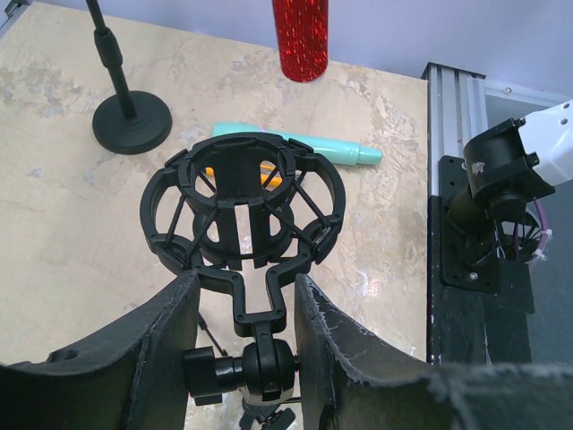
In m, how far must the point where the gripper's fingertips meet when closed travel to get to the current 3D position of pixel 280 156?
0.063

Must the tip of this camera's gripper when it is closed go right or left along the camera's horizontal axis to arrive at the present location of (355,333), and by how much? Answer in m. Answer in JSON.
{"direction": "right", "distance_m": 0.031}

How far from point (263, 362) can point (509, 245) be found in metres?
0.487

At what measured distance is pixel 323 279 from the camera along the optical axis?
0.466 meters

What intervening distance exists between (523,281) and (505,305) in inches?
1.75

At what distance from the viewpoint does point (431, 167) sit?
566 mm

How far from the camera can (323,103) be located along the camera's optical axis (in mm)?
611

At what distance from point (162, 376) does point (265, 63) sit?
2.061 ft

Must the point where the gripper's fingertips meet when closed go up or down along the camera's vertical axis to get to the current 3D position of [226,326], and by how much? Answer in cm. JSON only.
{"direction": "down", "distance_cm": 9.8}

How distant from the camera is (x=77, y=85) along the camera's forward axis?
57.1 centimetres

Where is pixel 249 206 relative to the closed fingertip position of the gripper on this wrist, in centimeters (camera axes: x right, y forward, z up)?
(0.0, 0.9, 2.9)

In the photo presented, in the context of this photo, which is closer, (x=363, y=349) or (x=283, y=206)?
(x=363, y=349)

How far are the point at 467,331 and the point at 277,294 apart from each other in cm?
38.9

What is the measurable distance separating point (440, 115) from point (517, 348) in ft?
1.176

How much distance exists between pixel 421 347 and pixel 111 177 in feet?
1.434

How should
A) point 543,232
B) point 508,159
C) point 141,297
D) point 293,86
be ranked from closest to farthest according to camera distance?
point 508,159
point 141,297
point 543,232
point 293,86

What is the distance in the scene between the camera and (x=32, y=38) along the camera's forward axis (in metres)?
0.612

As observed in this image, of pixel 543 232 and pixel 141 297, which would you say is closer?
pixel 141 297

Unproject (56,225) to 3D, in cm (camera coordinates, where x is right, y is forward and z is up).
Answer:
(-28.3, 45.7, -1.3)

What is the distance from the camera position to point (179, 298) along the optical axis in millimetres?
109

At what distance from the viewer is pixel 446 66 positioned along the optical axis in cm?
67.9

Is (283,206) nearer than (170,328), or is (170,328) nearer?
(170,328)

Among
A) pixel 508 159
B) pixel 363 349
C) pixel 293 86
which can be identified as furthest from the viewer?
pixel 293 86

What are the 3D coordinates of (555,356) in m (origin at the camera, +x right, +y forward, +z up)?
(0.305, 0.446, -0.160)

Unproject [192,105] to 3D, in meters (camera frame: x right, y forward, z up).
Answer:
(-0.144, 0.577, 0.166)

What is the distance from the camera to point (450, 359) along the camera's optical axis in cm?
43.2

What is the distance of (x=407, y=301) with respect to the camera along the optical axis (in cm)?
46.6
